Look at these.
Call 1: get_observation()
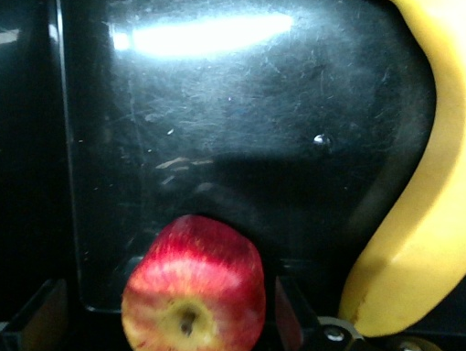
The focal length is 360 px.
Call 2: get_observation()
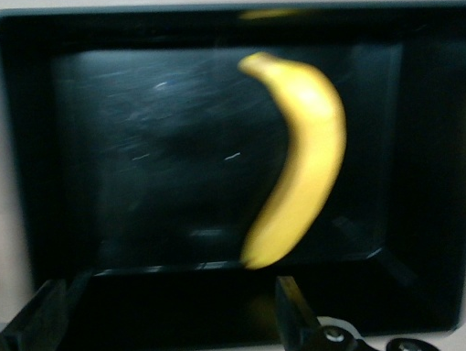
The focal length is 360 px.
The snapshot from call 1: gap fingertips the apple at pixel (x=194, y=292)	0.7 inches
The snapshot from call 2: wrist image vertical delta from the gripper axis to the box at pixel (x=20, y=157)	up: 2.1 inches
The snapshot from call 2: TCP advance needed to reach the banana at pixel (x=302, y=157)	5.4 inches
